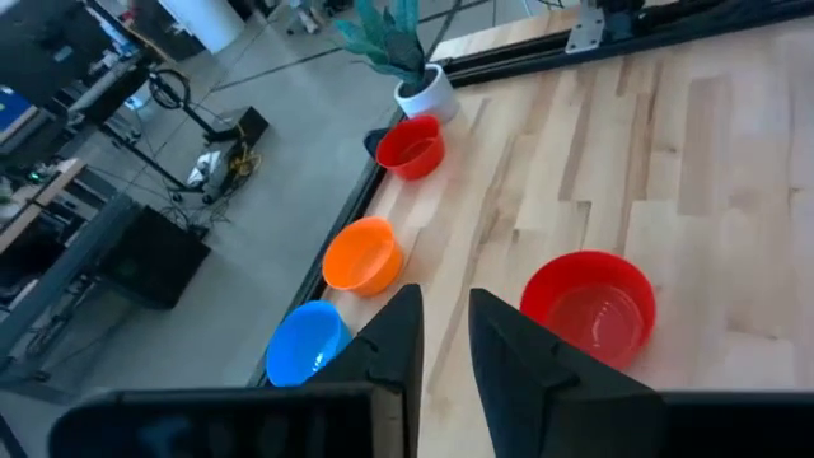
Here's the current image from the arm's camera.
Relative to my fingers, the red mini bowl located at (589,298) is on my right.
Looking down the gripper's axis, the fingertips are behind the red mini bowl located at (589,298) by 278mm.
